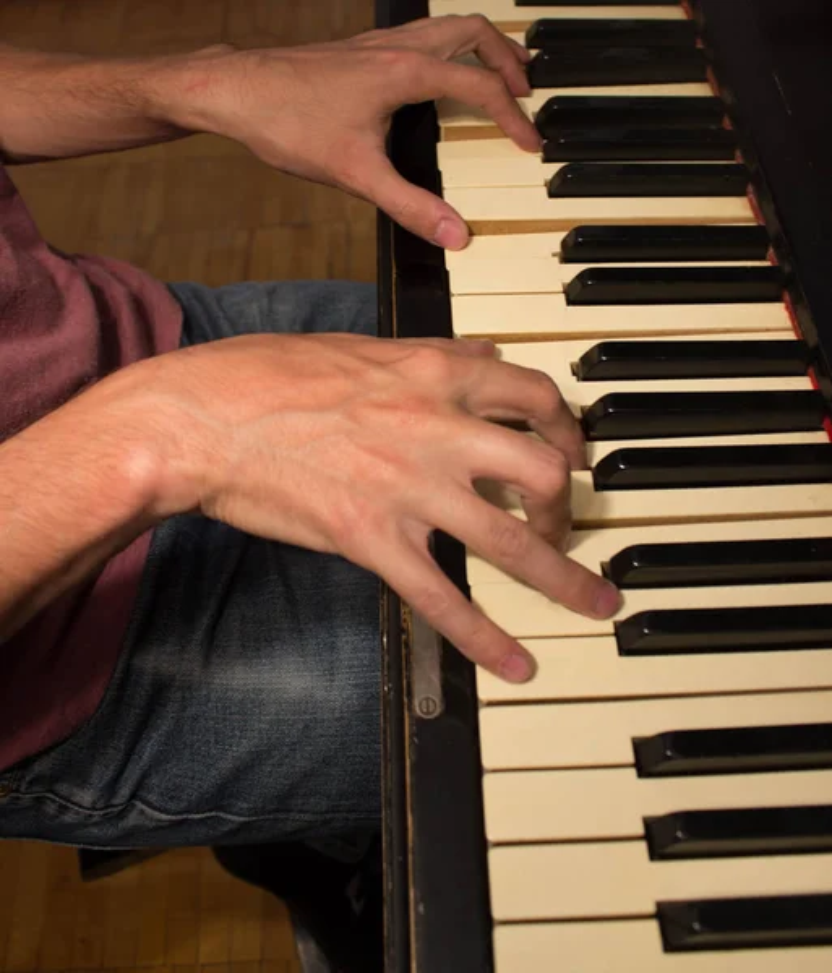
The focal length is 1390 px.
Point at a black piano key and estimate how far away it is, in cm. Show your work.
Location: (703, 415)
Endpoints: (583, 419), (826, 412)
Size in the image = sqrt((826 - 583)^2 + (419 - 412)^2) = 243 px
Actual size ≈ 9.5 cm
Distance = focal length * actual size / size in the image = 1390 * 9.5 / 243 = 54.3 cm
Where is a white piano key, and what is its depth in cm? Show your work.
Location: (600, 320)
Endpoints: (451, 313), (789, 320)
Size in the image = sqrt((789 - 451)^2 + (320 - 313)^2) = 338 px
Actual size ≈ 14.0 cm
Distance = focal length * actual size / size in the image = 1390 * 14.0 / 338 = 57.6 cm
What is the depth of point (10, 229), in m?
0.65
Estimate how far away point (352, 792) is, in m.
0.61
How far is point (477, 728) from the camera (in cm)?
48.7
